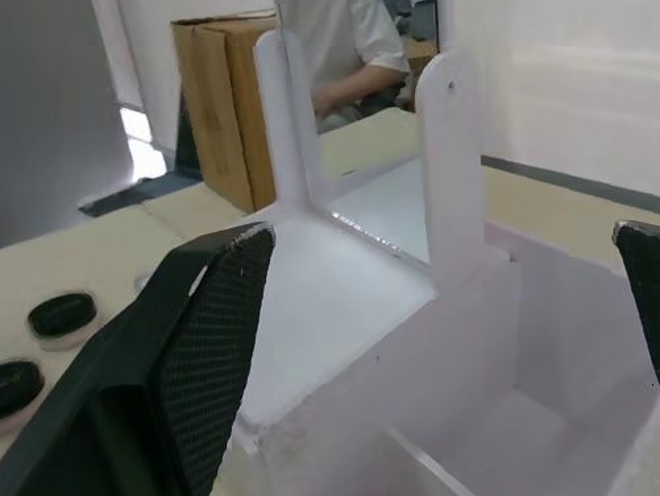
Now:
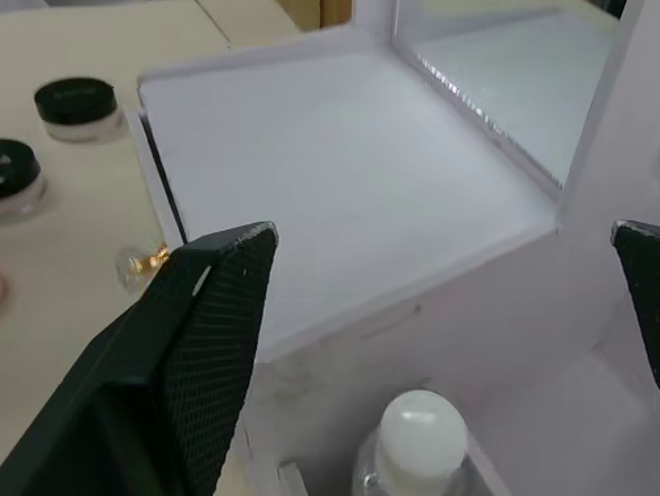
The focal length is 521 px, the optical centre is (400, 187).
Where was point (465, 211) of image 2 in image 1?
[381, 304]
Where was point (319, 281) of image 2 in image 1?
[296, 370]
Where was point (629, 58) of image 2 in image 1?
[434, 191]
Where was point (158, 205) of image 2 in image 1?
hidden
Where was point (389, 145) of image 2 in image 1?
[323, 277]
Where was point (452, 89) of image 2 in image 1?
[357, 227]
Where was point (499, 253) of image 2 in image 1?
[405, 322]
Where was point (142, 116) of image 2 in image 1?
hidden
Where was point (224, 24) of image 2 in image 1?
[171, 220]
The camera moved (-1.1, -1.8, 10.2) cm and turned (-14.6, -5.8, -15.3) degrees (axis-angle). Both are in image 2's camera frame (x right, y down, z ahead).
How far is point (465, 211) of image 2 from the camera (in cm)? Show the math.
Same point in image 1: (381, 304)
Lens distortion: small
Without the rotation = (381, 304) rotated by (14.6, 5.8, 15.3) degrees = (421, 169)
Parallax in x = 421 - 465 = -44 px
Pixels from centre = 421 - 400 = 21 px
Depth = (focal length * move right - pixels from centre * move ahead) / parallax = (521 * (-1.1) - 21 * 10.2) / (-44) = (-573.1 - 214.2) / (-44) = -787.3 / (-44) = 17.9 cm
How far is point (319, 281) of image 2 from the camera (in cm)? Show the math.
Same point in image 1: (296, 370)
Lens distortion: small
Without the rotation = (296, 370) rotated by (14.6, 5.8, 15.3) degrees = (329, 205)
Parallax in y = 205 - 281 = -76 px
Pixels from centre = 205 - 187 = 18 px
Depth = (focal length * move down - pixels from centre * move ahead) / parallax = (521 * (-1.8) - 18 * 10.2) / (-76) = (-937.8 - 183.6) / (-76) = -1121.4 / (-76) = 14.8 cm
